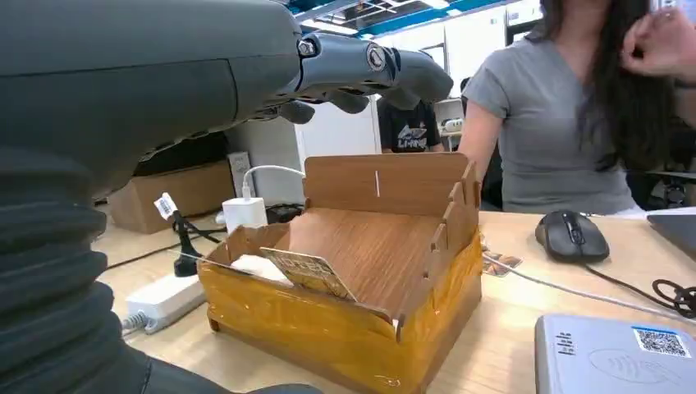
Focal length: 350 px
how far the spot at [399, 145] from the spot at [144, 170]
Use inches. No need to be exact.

Looks like 62 in.

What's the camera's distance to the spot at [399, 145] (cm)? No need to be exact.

Approximately 212 cm.

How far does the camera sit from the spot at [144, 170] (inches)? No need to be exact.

I'd say 29 in.

